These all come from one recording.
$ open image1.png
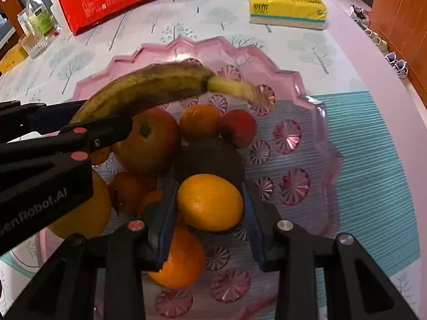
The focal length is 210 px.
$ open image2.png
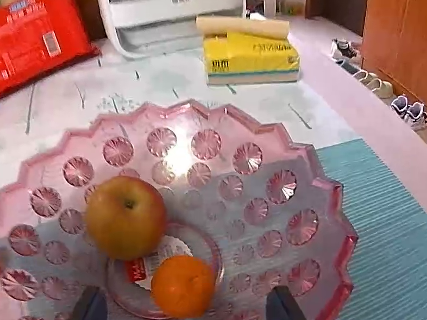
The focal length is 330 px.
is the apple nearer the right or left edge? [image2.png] left
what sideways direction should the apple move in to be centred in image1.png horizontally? right
